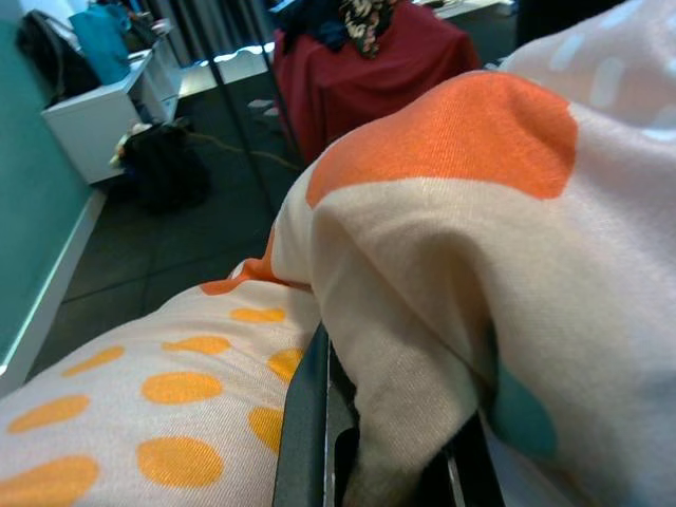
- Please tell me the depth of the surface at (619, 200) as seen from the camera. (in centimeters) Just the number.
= 6.8
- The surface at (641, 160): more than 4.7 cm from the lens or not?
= yes
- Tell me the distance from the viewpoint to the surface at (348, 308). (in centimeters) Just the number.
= 6.9
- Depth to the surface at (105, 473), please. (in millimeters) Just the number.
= 65
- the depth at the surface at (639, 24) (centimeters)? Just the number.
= 9.7
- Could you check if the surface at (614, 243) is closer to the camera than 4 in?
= yes
